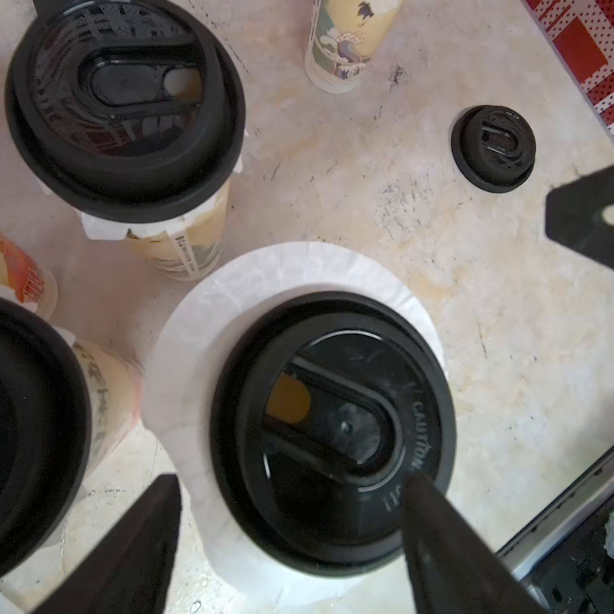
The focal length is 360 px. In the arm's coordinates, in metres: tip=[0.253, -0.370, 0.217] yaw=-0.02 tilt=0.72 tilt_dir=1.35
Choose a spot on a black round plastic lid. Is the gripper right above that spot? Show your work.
Black round plastic lid: pixel (493, 138)
Spot straight below the gripper: (280, 476)
Error right in the picture ≈ 0.241 m
Error up in the picture ≈ 0.246 m
Picture right, in the arm's axes = (cos(yaw), sin(yaw)) = (cos(-0.02), sin(-0.02)) = (1.000, -0.020)
Picture up, in the arm's axes = (-sin(yaw), cos(yaw)) = (0.020, 1.000)
Move = error right * picture right + error up * picture up = 0.241 * (1.000, -0.020) + 0.246 * (0.020, 1.000) = (0.246, 0.241) m
Target = tip + move = (0.253, -0.370) + (0.246, 0.241) = (0.499, -0.129) m
Length of the move = sqrt(0.246^2 + 0.241^2) = 0.344 m
Lined up (within 0.02 m)? 0.344 >= 0.02, so no
